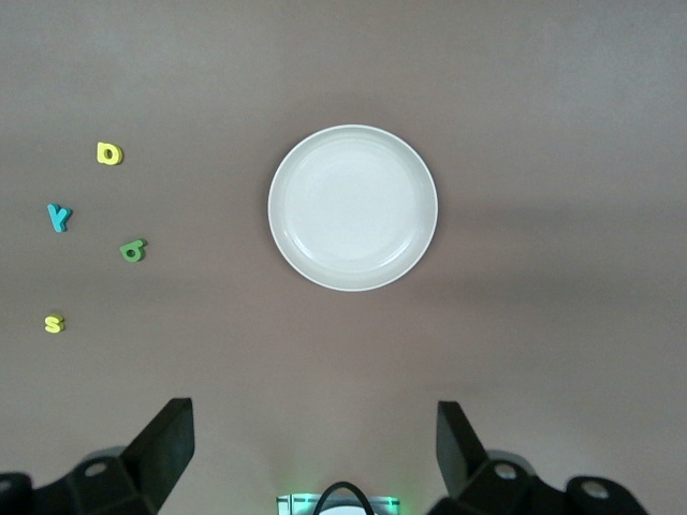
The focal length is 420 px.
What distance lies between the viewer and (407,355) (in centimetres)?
57.4

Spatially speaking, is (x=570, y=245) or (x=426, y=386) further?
(x=426, y=386)

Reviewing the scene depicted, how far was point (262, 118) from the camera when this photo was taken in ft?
1.56

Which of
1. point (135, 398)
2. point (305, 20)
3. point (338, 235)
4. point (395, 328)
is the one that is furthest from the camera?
point (135, 398)

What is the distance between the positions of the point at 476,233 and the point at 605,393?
12.38 inches

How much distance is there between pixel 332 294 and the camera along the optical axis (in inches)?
21.53

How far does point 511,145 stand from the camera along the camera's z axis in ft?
1.58

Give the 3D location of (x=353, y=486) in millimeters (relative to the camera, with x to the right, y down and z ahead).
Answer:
(12, 358, 650)

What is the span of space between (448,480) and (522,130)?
1.451 feet

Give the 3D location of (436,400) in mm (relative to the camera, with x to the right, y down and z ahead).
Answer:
(130, 204, 597)

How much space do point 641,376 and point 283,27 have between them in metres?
0.65

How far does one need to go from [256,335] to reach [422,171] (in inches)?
12.16

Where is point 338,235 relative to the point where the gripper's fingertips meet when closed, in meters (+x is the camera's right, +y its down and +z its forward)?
(0.001, -0.089, 0.353)

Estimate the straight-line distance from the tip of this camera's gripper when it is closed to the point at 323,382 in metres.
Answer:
0.44

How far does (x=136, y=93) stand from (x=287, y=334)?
0.35 m

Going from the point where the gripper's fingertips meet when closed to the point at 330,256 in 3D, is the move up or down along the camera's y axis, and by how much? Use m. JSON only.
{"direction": "up", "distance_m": 0.063}

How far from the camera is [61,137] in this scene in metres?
0.49

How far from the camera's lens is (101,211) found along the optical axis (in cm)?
51.5

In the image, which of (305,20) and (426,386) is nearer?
(305,20)

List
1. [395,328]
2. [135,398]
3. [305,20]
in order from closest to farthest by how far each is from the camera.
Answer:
[305,20] < [395,328] < [135,398]

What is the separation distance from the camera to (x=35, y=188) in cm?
50.7

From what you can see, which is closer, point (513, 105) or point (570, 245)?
point (513, 105)

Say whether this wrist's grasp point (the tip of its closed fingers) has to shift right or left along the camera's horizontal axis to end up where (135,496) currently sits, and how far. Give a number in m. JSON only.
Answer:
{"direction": "left", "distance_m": 0.038}

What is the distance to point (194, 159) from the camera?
0.49m

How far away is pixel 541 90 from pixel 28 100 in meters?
0.58

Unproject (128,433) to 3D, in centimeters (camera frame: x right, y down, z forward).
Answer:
(-33.2, 26.7, 62.7)

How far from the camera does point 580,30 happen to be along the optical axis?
443mm
